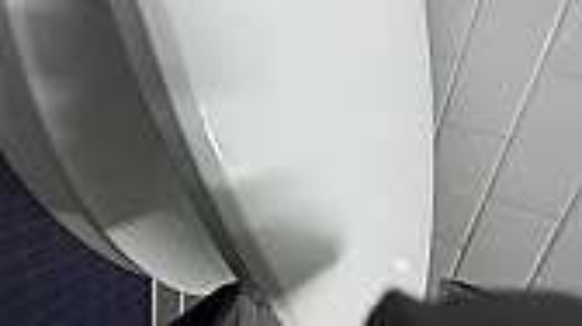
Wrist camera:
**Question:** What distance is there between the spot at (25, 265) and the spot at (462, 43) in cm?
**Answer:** 79.9

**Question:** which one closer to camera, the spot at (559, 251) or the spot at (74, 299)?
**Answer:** spot at (559, 251)

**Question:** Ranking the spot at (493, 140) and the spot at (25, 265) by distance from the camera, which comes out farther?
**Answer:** spot at (25, 265)

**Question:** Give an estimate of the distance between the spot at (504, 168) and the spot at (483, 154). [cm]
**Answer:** 2.6

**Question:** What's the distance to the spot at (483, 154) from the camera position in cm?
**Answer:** 35.8

